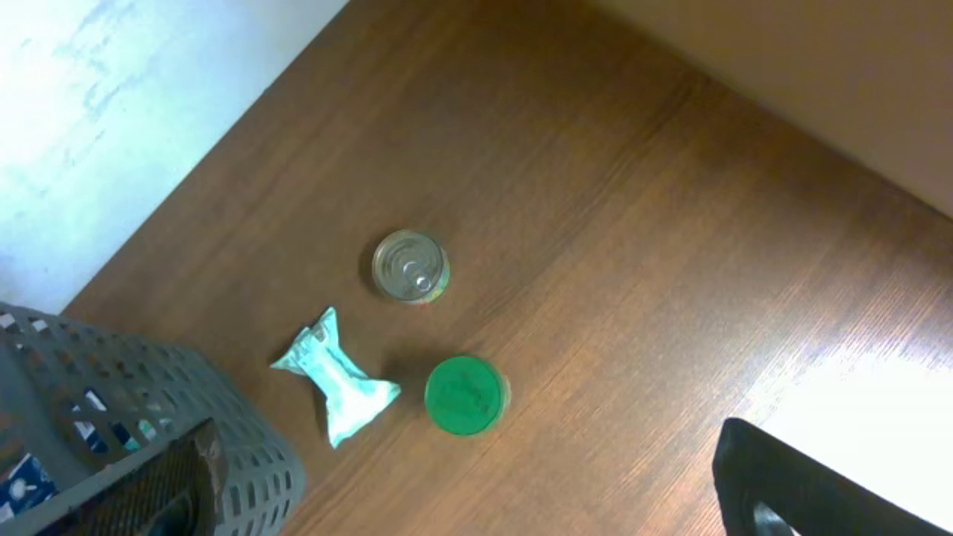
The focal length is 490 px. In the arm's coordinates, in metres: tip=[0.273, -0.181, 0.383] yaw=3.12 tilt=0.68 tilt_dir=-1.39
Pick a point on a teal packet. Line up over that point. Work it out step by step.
Teal packet: pixel (359, 395)
Spot straight below the gripper: (539, 396)
Offset right in the picture ≈ -0.171 m
Offset up in the picture ≈ -0.001 m
Picture right, in the arm's axes = (cos(yaw), sin(yaw)) = (cos(3.12), sin(3.12)) = (-1.000, 0.022)
Picture up, in the arm's axes = (-sin(yaw), cos(yaw)) = (-0.022, -1.000)
Move = offset right × picture right + offset up × picture up = -0.171 × (-1.000, 0.022) + (-0.001) × (-0.022, -1.000) = (0.171, -0.003) m
Target = tip + move = (0.273, -0.181) + (0.171, -0.003) = (0.444, -0.184) m
Distance to move = √(0.171² + (-0.003)²) = 0.171 m
Lined up to begin with (within 0.02 m)? 0.171 ≥ 0.02, so no
